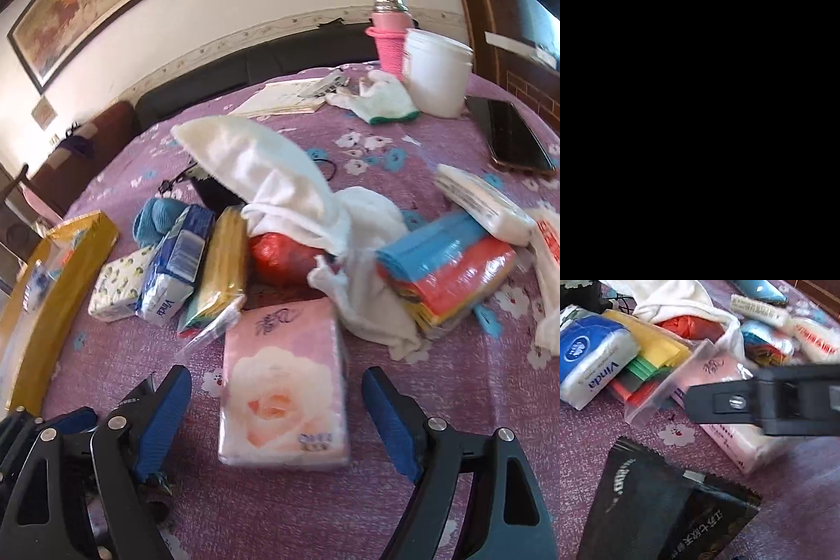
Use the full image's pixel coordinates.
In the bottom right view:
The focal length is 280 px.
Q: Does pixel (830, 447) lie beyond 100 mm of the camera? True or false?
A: true
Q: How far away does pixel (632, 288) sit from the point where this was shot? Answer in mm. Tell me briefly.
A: Close to 187 mm.
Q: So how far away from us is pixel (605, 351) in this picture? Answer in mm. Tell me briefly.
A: It's about 143 mm away.
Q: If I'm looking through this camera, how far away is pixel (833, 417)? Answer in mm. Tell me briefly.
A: Approximately 78 mm.
